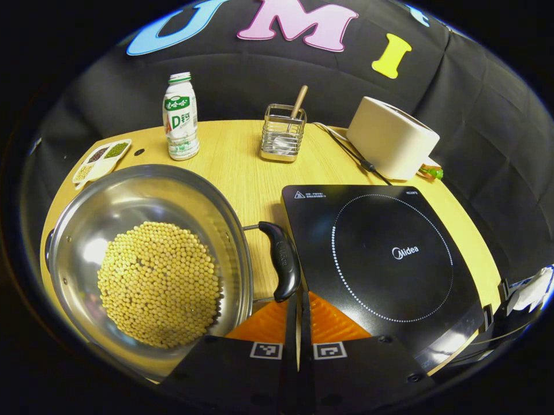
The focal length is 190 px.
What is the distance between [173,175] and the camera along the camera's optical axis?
0.634ft

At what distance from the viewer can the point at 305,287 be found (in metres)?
0.147

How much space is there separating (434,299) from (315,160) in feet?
1.164

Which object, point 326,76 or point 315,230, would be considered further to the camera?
point 326,76

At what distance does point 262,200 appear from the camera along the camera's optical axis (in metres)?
0.279

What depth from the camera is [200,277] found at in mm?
179

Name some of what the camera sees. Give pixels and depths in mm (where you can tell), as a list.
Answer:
- wooden stick (299, 101)
- steel pot (100, 213)
- milk bottle (180, 118): 259 mm
- white toaster (392, 138): 295 mm
- black induction cooktop (389, 259): 167 mm

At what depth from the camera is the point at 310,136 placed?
461 millimetres

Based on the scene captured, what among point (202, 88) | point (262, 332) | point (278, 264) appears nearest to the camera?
point (262, 332)

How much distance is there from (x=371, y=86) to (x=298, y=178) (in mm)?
613

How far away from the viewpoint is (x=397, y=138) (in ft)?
0.923

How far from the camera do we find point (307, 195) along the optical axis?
0.728 ft

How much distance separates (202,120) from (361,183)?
525 mm

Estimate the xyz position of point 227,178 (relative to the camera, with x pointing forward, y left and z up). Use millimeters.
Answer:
(306, 86, 55)

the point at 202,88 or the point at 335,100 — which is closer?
the point at 202,88

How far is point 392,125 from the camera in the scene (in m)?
0.285

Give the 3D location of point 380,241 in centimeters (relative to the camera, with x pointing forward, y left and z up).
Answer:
(18.3, -11.7, -4.4)

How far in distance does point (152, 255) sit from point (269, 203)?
0.184 m
